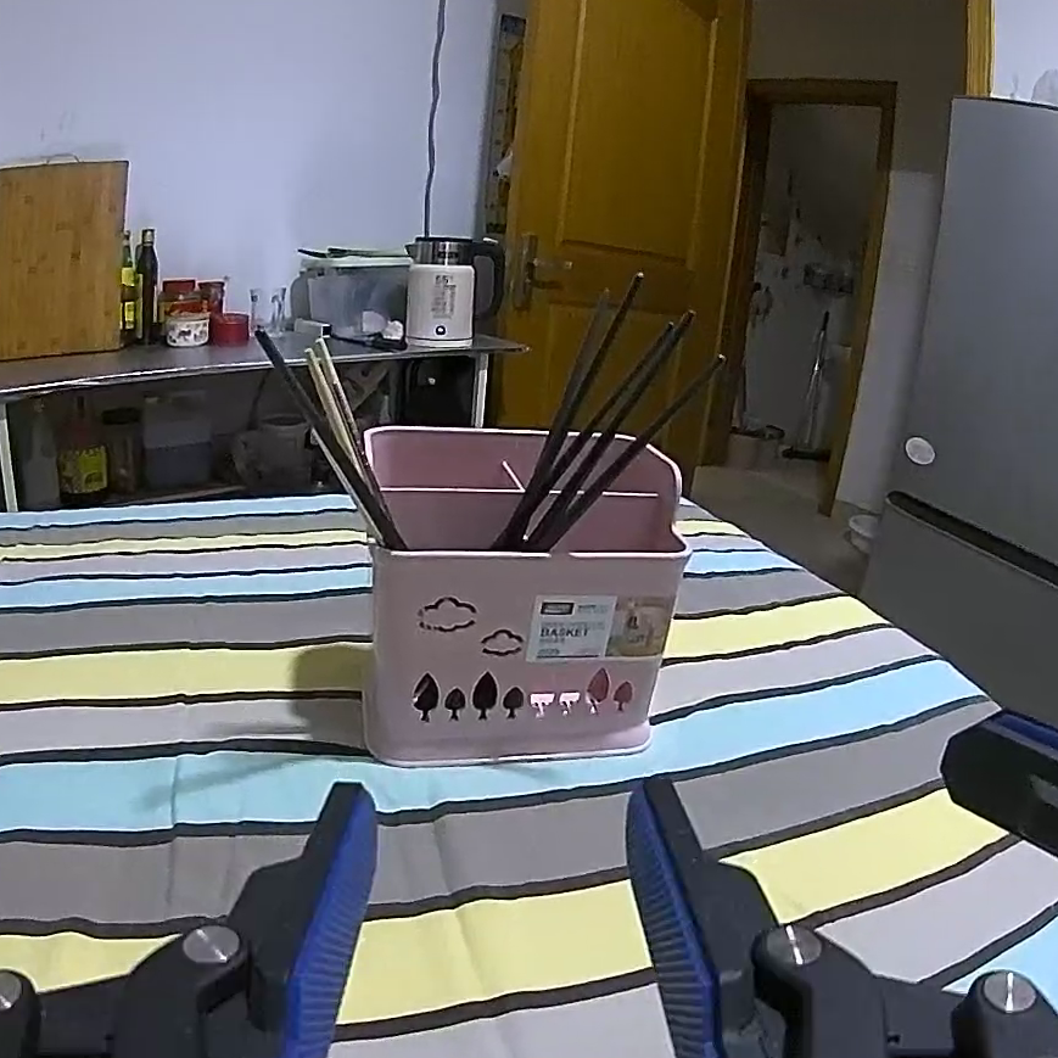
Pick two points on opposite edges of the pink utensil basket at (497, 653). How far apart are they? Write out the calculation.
Actual span ≈ 13.8 cm
Opposite edges: (373, 595), (676, 597)
Span in pixels = √((676 − 373)² + (597 − 595)²) = 303 px
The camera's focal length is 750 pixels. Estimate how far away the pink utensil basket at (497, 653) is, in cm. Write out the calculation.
Depth = focal length × actual span / span in pixels = 750 × 13.8 / 303 = 34.2 cm
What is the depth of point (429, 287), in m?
1.437
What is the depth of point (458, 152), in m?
1.751
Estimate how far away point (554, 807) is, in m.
0.332
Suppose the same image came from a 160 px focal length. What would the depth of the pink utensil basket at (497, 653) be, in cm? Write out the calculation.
Depth = focal length × actual span / span in pixels = 160 × 13.8 / 303 = 7.3 cm
